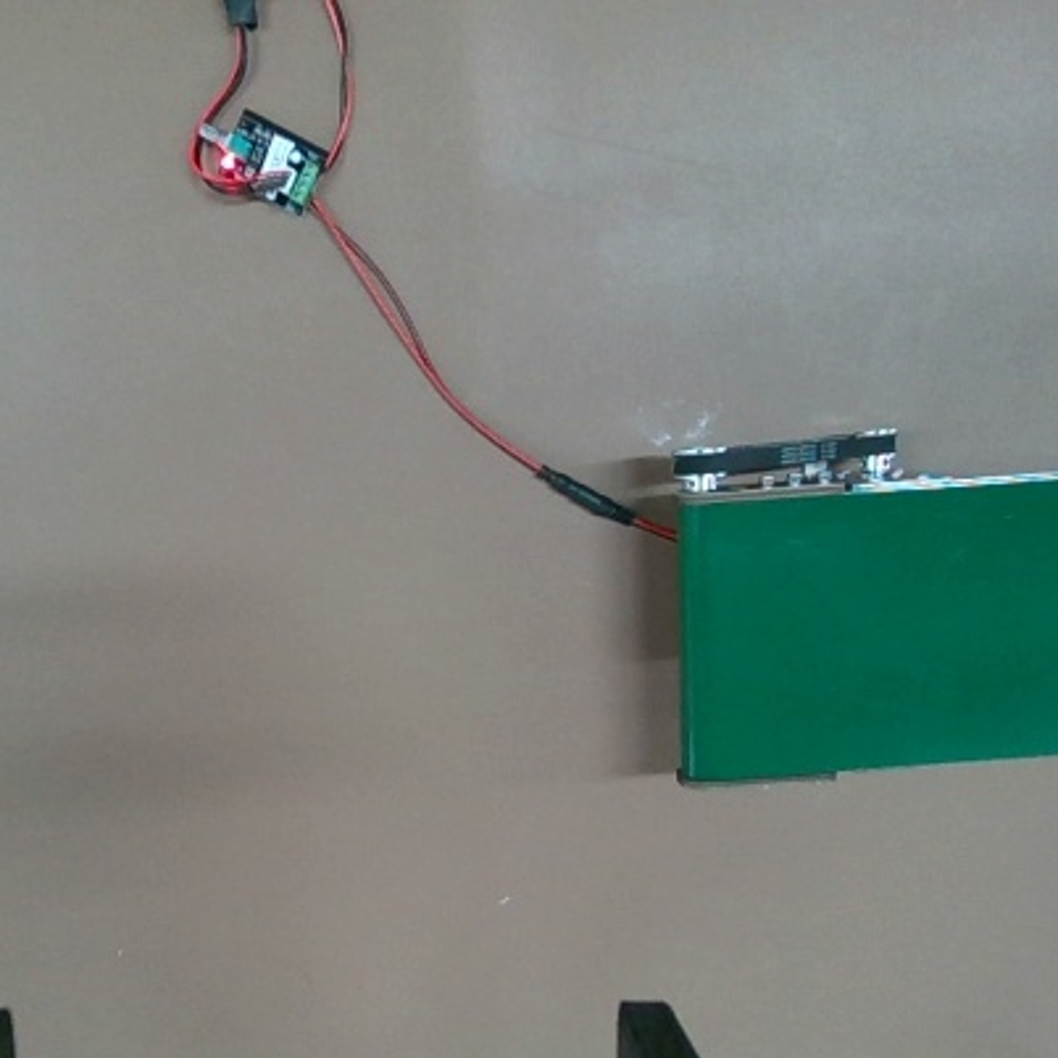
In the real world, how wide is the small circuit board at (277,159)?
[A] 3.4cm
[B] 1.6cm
A
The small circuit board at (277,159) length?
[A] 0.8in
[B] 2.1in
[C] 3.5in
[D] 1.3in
B
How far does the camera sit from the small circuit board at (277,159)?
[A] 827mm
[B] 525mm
B
